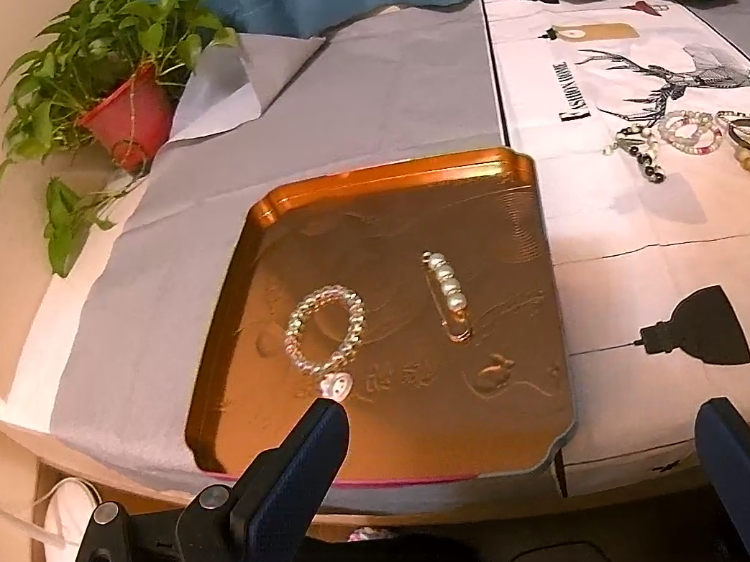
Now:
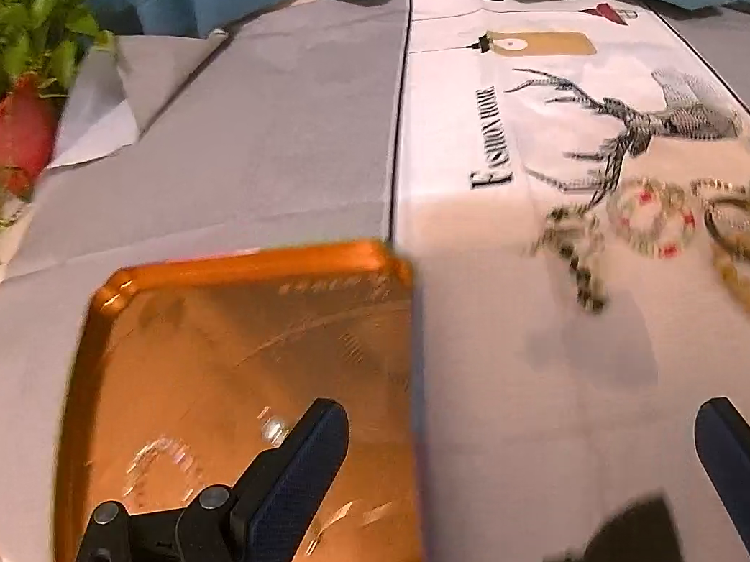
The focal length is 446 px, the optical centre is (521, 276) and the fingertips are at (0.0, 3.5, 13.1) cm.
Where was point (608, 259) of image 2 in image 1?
[663, 155]
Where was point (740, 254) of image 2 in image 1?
out of view
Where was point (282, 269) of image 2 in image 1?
[430, 171]
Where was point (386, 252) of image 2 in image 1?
[511, 153]
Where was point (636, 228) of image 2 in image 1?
[680, 137]
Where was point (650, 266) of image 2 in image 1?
[692, 158]
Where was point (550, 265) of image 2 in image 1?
[623, 158]
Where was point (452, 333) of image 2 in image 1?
[559, 198]
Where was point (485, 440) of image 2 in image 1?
[591, 256]
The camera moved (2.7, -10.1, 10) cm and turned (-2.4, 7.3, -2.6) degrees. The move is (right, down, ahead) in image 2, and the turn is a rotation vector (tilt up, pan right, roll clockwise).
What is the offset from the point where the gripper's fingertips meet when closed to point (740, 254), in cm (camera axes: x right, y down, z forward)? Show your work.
Same point in image 1: out of view, so can't triangulate
Depth by eye ~ 26.4 cm
Right of the camera ~ 14.2 cm
Down from the camera ~ -1.5 cm
From the fingertips = (right, down, depth) - fingertips = (14.2, -1.5, 26.4) - (0.0, 3.5, 13.1) = (14.2, -5.0, 13.3) cm
Would closing now pinch that exact spot? no
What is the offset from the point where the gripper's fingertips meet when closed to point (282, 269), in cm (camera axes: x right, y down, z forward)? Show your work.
Same point in image 1: (430, 171)
Lens distortion: noticeable, but triangulation still works here
With the camera's turn undone = (430, 171) rotated by (2.4, -7.3, 2.6) degrees = (373, 141)
Shift in y = 141 - 269 = -128 px
Pixels from centre = 141 - 276 = -135 px
Depth = (focal length * move down - pixels from centre * move ahead) / shift = (446 * (-10.1) - (-135) * 10) / (-128) = (-4504.6 - (-1350)) / (-128) = -3154.6 / (-128) = 24.6 cm
Right of the camera ~ -14.7 cm
Down from the camera ~ -0.4 cm
From the fingertips = (right, down, depth) - fingertips = (-14.7, -0.4, 24.6) - (0.0, 3.5, 13.1) = (-14.7, -3.9, 11.5) cm
Would closing now pinch that exact spot? no
